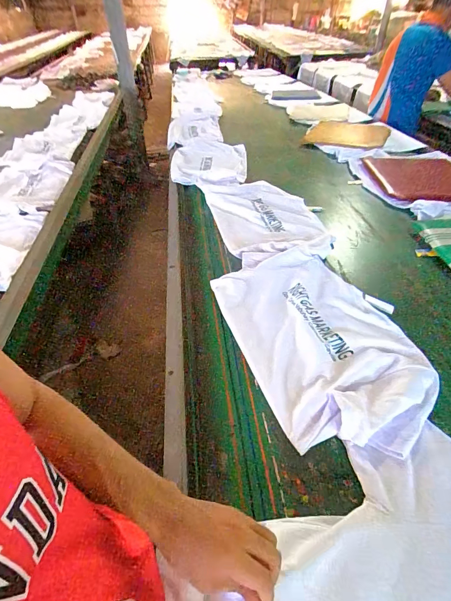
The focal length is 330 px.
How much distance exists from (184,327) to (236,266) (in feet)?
0.81

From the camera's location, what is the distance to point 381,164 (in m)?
1.41

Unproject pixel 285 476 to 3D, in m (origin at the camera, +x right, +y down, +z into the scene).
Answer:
(0.097, 0.285, 0.535)

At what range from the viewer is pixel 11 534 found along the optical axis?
0.22m

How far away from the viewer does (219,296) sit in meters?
0.86

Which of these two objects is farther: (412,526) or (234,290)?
(234,290)

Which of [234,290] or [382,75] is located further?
[382,75]

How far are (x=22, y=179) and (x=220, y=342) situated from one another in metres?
1.25

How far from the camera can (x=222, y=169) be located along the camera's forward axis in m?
1.49

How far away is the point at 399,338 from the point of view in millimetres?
727

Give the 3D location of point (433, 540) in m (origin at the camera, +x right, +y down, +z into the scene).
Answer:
(0.271, 0.312, 0.431)

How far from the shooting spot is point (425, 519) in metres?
0.45

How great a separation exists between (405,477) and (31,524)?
507 millimetres

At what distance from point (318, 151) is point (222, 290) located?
47.67 inches

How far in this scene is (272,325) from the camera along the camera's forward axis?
0.77 metres

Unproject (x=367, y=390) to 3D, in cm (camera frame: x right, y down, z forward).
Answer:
(26.8, 16.9, 62.3)

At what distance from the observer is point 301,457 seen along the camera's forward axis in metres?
0.55

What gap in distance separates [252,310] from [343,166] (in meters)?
1.11

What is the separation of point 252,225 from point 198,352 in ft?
1.85

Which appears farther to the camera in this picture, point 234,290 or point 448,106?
point 448,106

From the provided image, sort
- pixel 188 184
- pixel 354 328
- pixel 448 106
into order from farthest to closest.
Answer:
pixel 448 106 > pixel 188 184 > pixel 354 328

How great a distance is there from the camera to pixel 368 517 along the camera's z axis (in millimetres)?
454

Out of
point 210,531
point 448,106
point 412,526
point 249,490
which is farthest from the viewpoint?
point 448,106
